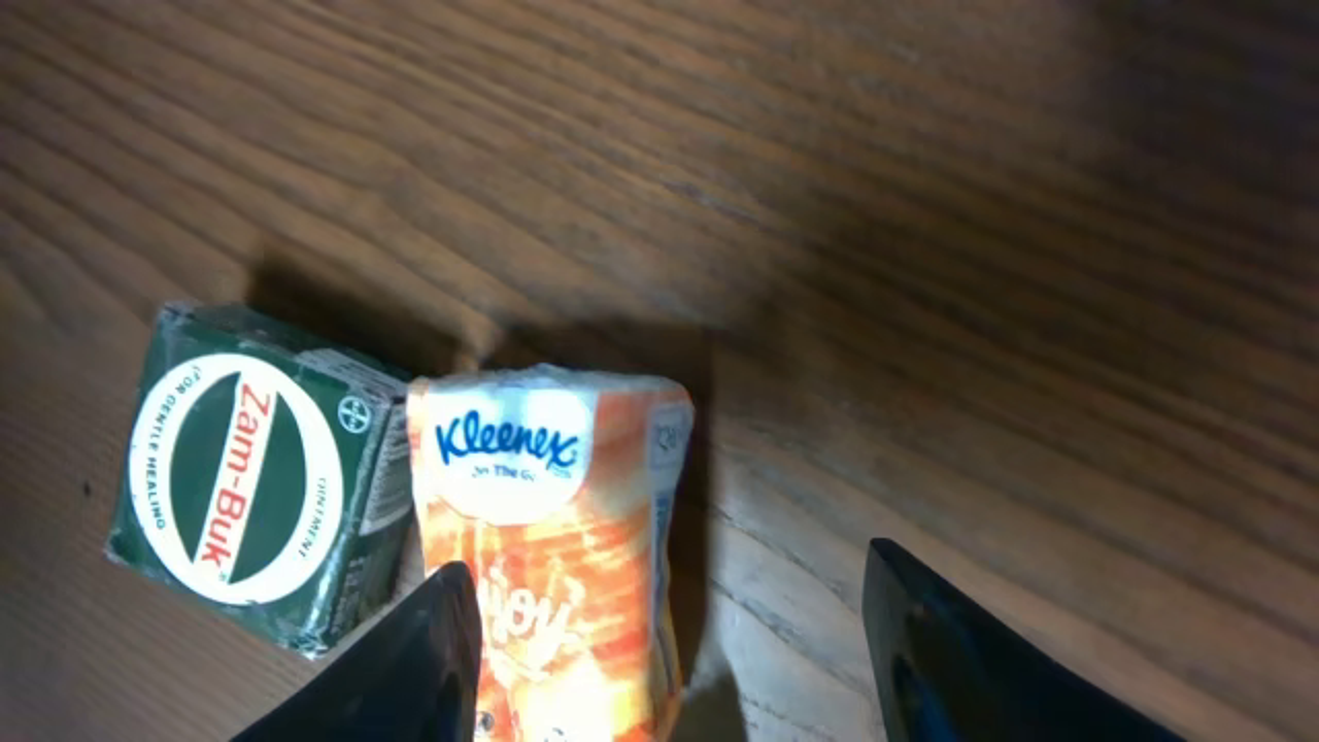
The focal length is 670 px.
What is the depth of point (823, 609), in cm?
14.2
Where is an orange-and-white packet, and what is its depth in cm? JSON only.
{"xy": [547, 444], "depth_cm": 12.3}
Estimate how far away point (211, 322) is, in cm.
15.2
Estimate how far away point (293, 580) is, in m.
0.145
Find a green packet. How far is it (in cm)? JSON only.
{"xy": [262, 508], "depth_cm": 14.6}
